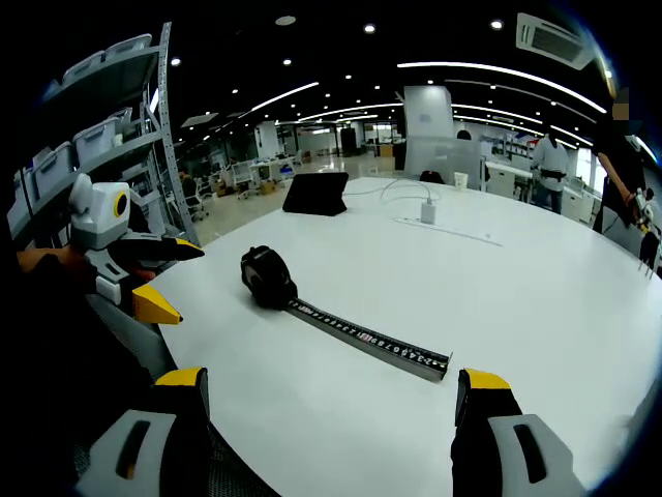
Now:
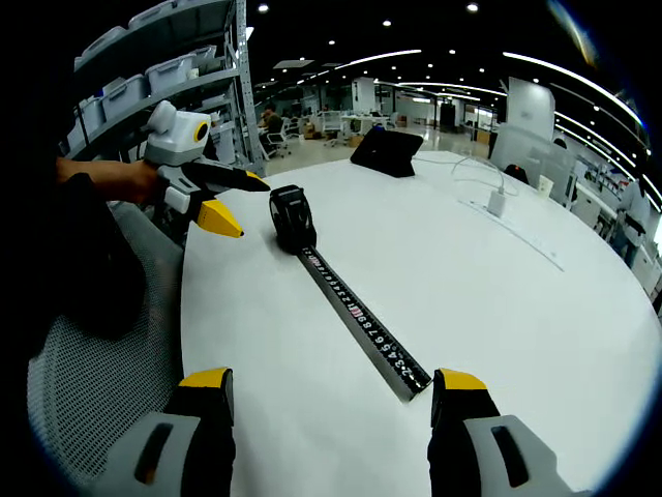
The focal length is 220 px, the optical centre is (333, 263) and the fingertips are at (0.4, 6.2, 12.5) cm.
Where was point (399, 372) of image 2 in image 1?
[424, 363]
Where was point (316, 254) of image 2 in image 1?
[303, 303]
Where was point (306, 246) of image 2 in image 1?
[291, 300]
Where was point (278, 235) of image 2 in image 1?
[257, 298]
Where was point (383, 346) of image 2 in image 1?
[401, 352]
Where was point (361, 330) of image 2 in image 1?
[378, 349]
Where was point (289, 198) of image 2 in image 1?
[264, 259]
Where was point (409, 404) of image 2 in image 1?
[440, 382]
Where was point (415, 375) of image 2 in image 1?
[436, 360]
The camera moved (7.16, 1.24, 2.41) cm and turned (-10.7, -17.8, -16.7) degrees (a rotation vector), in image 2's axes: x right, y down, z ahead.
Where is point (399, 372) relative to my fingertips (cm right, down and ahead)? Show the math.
Same point in image 1: (424, 363)
Lens distortion: large, but it has little effect on this depth
Without the rotation = (424, 363) rotated by (10.7, 17.8, 16.7) degrees = (473, 363)
Shift in x = 473 - 399 = 74 px
Pixels from centre = 473 - 333 = 140 px
Depth = (focal length * move right - pixels from centre * move ahead) / shift = (220 * 7.16 - 140 * 2.41) / 74 = (1575.2 - 337.4) / 74 = 1237.8 / 74 = 16.7 cm
Right of the camera ~ 5.8 cm
Down from the camera ~ 9.3 cm
Offset = (right, down, depth) - fingertips = (5.8, 9.3, 16.7) - (0.4, 6.2, 12.5) = (5.4, 3.1, 4.2) cm
Between the fingers? no
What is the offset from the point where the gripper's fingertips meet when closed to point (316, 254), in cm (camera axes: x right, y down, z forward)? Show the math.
Same point in image 1: (303, 303)
Lens distortion: small
Without the rotation = (303, 303) rotated by (10.7, 17.8, 16.7) degrees = (367, 262)
Shift in x = 367 - 316 = 51 px
Pixels from centre = 367 - 333 = 34 px
Depth = (focal length * move right - pixels from centre * move ahead) / shift = (220 * 7.16 - 34 * 2.41) / 51 = (1575.2 - 81.94) / 51 = 1493.26 / 51 = 29.3 cm
Right of the camera = (x - centre x) * depth / focal length = (316 - 333) * 29.3 / 220 = -2.3 cm
Down from the camera = (y - centre y) * depth / focal length = (254 - 263) * 29.3 / 220 = -1.2 cm
Offset = (right, down, depth) - fingertips = (-2.3, -1.2, 29.3) - (0.4, 6.2, 12.5) = (-2.7, -7.4, 16.8) cm
Between the fingers? no
